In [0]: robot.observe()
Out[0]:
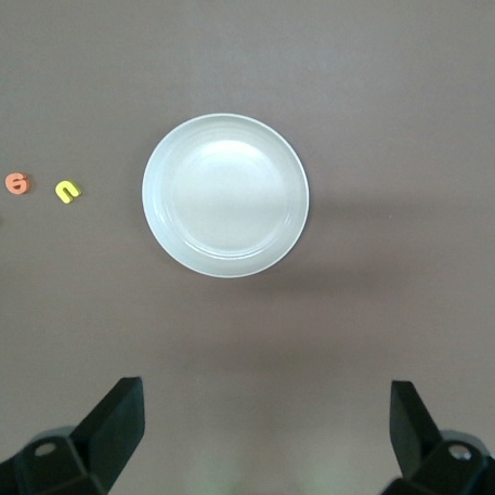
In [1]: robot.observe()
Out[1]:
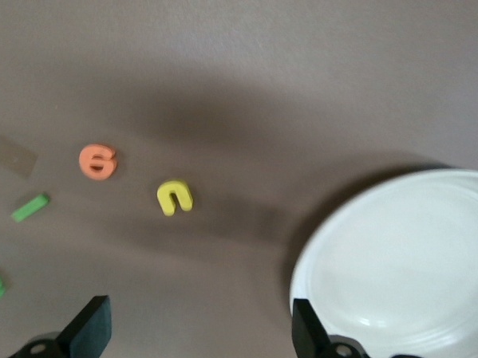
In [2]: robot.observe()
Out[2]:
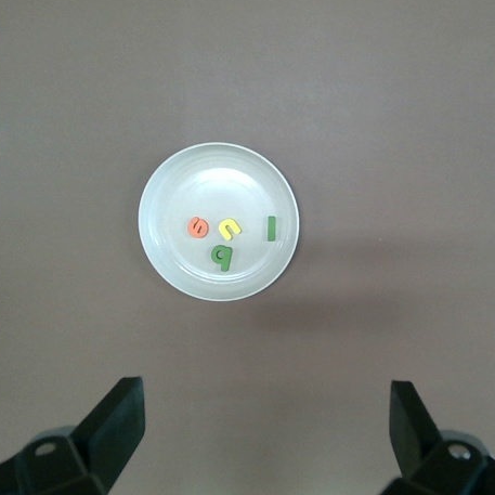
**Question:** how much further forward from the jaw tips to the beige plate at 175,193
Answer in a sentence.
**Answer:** Only counting the approach direction, the beige plate at 175,193 is forward of the fingertip plane by 38.2 cm.

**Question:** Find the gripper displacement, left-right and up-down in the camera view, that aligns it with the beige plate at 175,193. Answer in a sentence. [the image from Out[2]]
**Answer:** The gripper is lined up with the beige plate at 175,193 once it moves 14.1 cm to the left and 7.2 cm up.

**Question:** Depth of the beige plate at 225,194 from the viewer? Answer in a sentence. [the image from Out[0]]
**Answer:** The range from the camera to the beige plate at 225,194 is 52.2 cm.

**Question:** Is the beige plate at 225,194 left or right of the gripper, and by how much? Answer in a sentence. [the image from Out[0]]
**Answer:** The left/right displacement of the beige plate at 225,194 relative to the tool tip is 7.6 cm to the left.

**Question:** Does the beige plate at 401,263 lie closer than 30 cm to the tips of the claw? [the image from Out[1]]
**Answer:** yes

